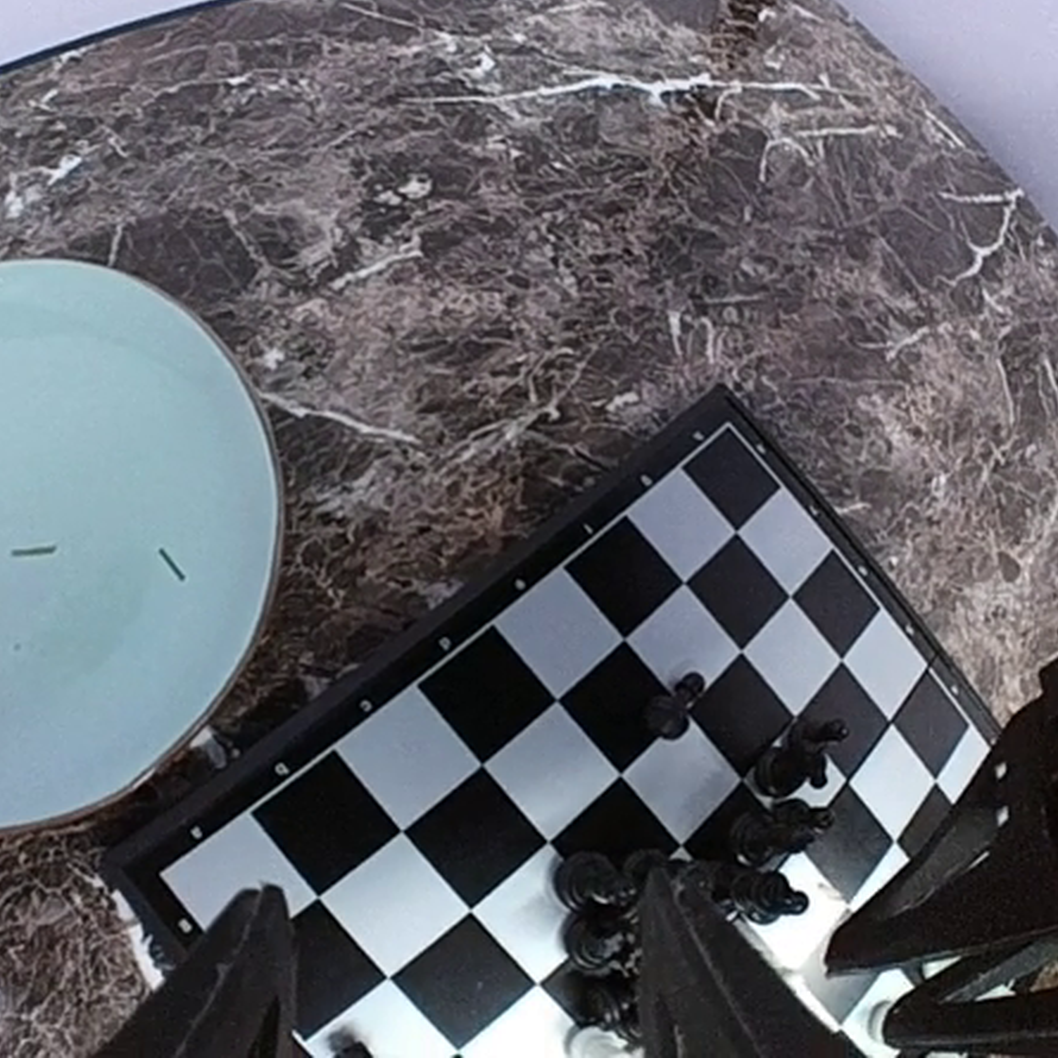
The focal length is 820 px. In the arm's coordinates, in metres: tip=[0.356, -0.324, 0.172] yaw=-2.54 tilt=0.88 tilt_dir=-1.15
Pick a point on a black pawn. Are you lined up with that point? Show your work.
Black pawn: pixel (797, 761)
Where the gripper would land, going straight down: (361, 884)
Offset right in the image: about 0.135 m
Offset up in the image: about 0.030 m
Image right, in the arm's axes = (cos(yaw), sin(yaw)) = (cos(-2.54), sin(-2.54)) = (-0.824, -0.566)
Image up, in the arm's axes = (-sin(yaw), cos(yaw)) = (0.566, -0.824)
Move = offset right * image right + offset up * image up = 0.135 * (-0.824, -0.566) + 0.030 * (0.566, -0.824) = (-0.094, -0.101) m
Goal = tip + move = (0.356, -0.324) + (-0.094, -0.101) = (0.262, -0.425) m
Length of the move = sqrt((-0.094)^2 + (-0.101)^2) = 0.138 m
Lined up (within 0.02 m)? 0.138 >= 0.02, so no
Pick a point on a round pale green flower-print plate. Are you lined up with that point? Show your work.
Round pale green flower-print plate: pixel (17, 505)
Where the gripper would land, going straight down: (361, 884)
Offset right in the image: about -0.119 m
Offset up in the image: about 0.113 m
Image right, in the arm's axes = (cos(yaw), sin(yaw)) = (cos(-2.54), sin(-2.54)) = (-0.824, -0.566)
Image up, in the arm's axes = (-sin(yaw), cos(yaw)) = (0.566, -0.824)
Move = offset right * image right + offset up * image up = -0.119 * (-0.824, -0.566) + 0.113 * (0.566, -0.824) = (0.162, -0.026) m
Goal = tip + move = (0.356, -0.324) + (0.162, -0.026) = (0.518, -0.350) m
Length of the move = sqrt(0.162^2 + (-0.026)^2) = 0.164 m
Lined up (within 0.02 m)? 0.164 >= 0.02, so no
